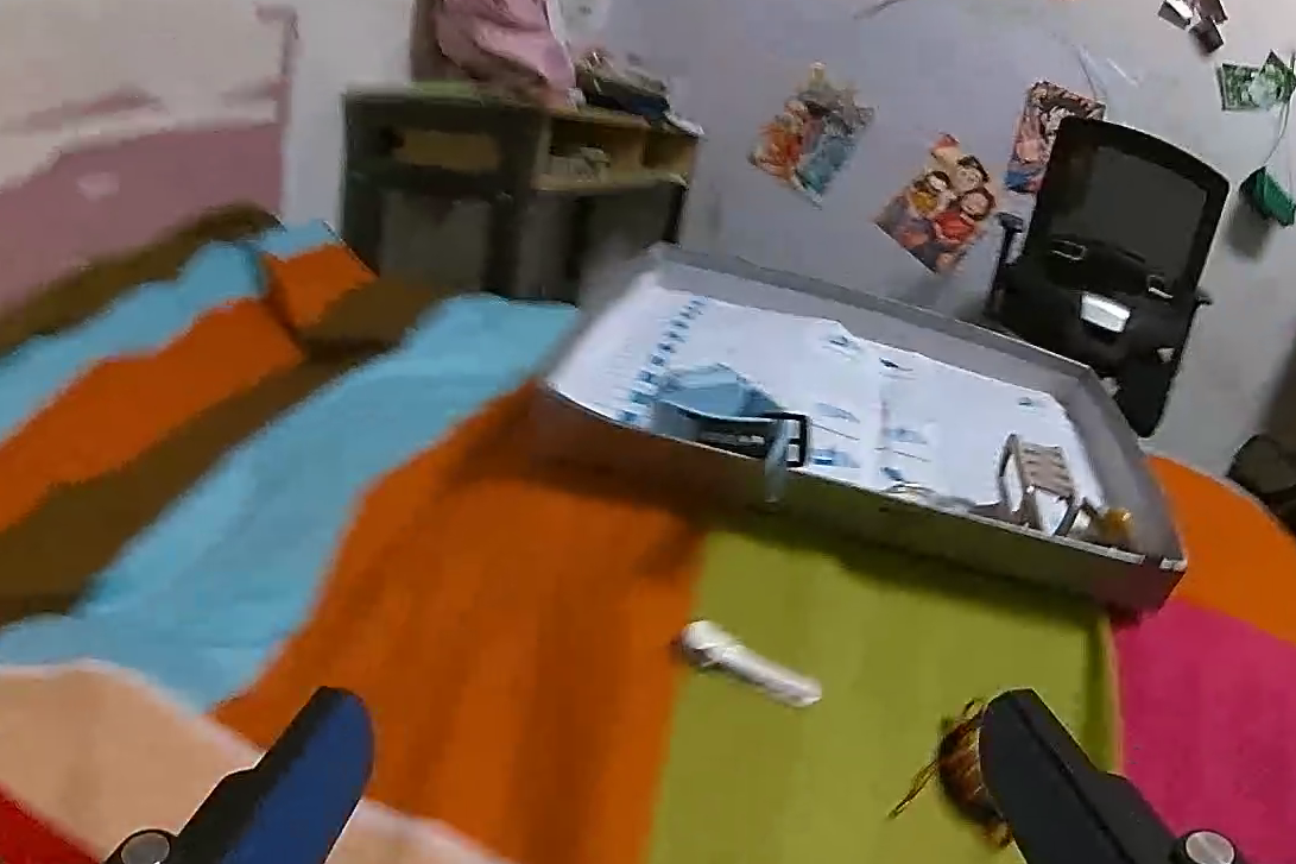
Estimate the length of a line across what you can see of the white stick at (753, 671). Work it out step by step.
Real size ≈ 6.0 cm
Edges: (682, 631), (812, 705)
Size in pixels = √((812 - 682)² + (705 - 631)²) = 150 px
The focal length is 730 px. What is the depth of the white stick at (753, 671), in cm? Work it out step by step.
Distance = focal length · real size / size in pixels = 730 · 6.0 / 150 = 29.2 cm
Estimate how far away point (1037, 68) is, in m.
1.696
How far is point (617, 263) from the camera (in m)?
2.253
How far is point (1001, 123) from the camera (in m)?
1.798
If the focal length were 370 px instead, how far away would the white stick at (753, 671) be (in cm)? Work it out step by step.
Distance = focal length · real size / size in pixels = 370 · 6.0 / 150 = 14.8 cm
